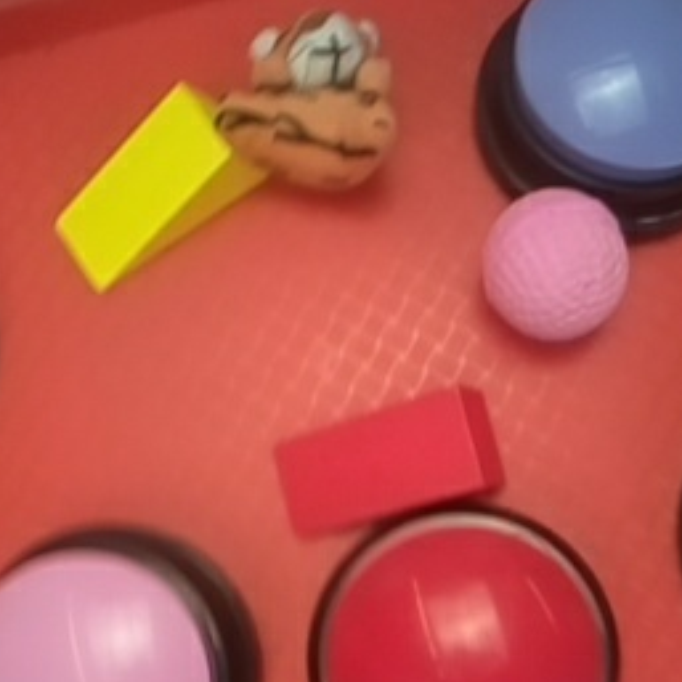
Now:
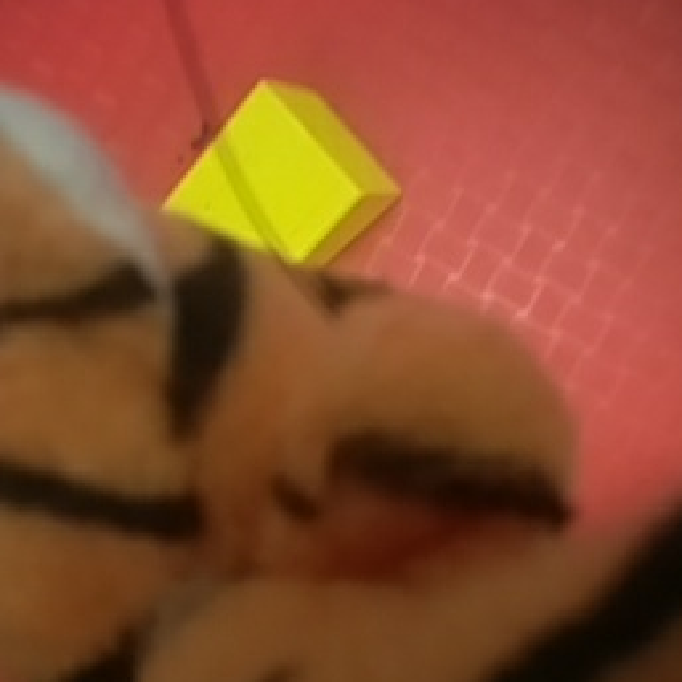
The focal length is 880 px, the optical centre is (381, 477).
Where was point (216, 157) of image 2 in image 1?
[135, 143]
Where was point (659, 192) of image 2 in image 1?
[434, 185]
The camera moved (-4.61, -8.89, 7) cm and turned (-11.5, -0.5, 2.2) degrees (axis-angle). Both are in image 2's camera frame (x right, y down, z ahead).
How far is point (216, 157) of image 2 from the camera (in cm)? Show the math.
In image 1: (135, 143)
Lens distortion: small
Corrected for the turn = (135, 143) rotated by (11.5, 0.5, -2.2) degrees = (101, -67)
Parallax in y = -67 - 157 = -224 px
Pixels from centre = -67 - 477 = -544 px
Depth = (focal length * move down - pixels from centre * move ahead) / parallax = (880 * (-8.89) - (-544) * 7) / (-224) = (-7823.2 - (-3808)) / (-224) = -4015.2 / (-224) = 17.9 cm
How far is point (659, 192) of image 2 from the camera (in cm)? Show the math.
In image 1: (434, 185)
Lens distortion: small
Corrected for the turn = (434, 185) rotated by (11.5, 0.5, -2.2) degrees = (431, -31)
Parallax in x = 431 - 659 = -228 px
Pixels from centre = 431 - 381 = 50 px
Depth = (focal length * move right - pixels from centre * move ahead) / parallax = (880 * (-4.61) - 50 * 7) / (-228) = (-4056.8 - 350) / (-228) = -4406.8 / (-228) = 19.3 cm
